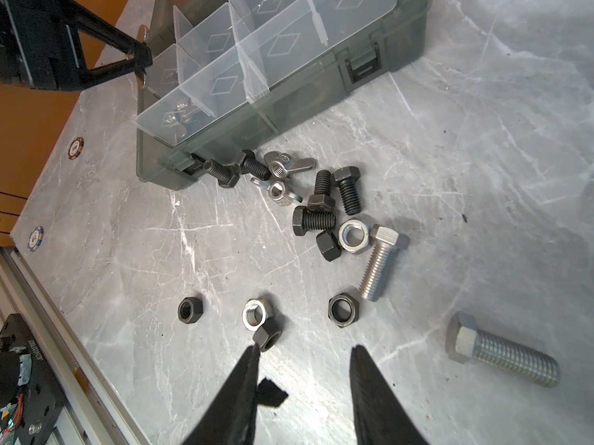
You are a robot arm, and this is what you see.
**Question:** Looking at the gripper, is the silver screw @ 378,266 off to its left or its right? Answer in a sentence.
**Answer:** Horizontally, the silver screw @ 378,266 is offset from the gripper to the right.

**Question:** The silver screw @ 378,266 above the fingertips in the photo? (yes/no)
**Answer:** Yes.

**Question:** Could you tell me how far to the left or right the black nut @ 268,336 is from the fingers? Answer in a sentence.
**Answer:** Lining my fingers up with the black nut @ 268,336 takes a sideways move of 0.026 metres to the left.

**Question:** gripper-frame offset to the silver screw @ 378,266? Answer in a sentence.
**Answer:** In the end effector's own frame, reaching the silver screw @ 378,266 takes a move of 0.053 metres to the right, 0.020 metres down and 0.078 metres forward.

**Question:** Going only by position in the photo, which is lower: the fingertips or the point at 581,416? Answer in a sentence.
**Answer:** The point at 581,416 is lower in the photo.

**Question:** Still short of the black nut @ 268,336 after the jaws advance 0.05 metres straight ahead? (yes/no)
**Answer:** yes

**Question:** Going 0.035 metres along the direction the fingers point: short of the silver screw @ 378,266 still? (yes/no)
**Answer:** yes

